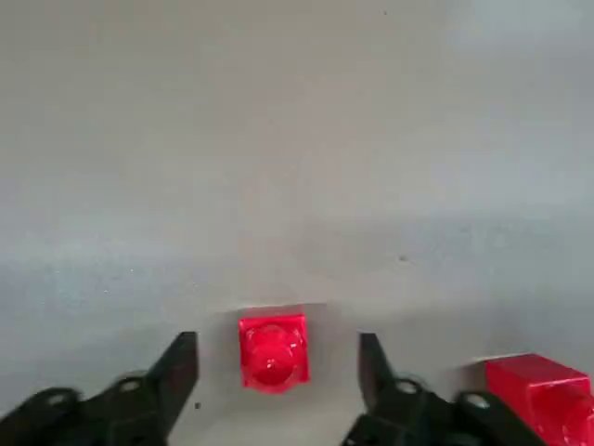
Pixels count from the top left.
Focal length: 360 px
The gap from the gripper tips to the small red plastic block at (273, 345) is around 5mm.
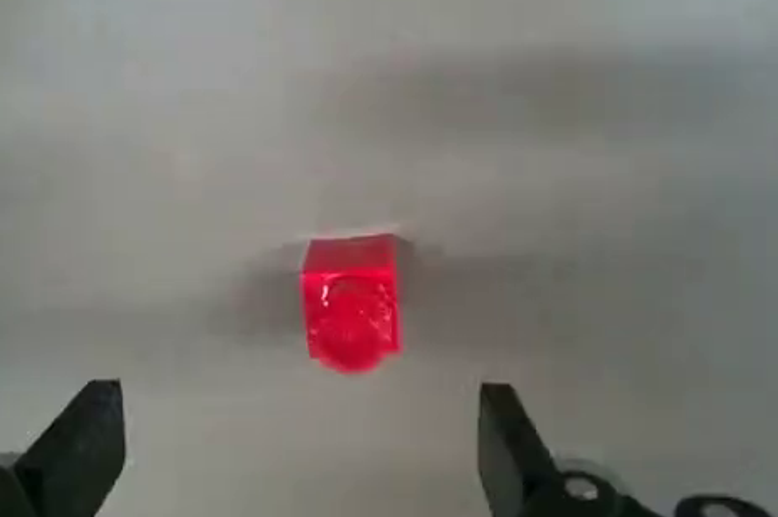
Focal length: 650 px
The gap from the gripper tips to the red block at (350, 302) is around 59mm.
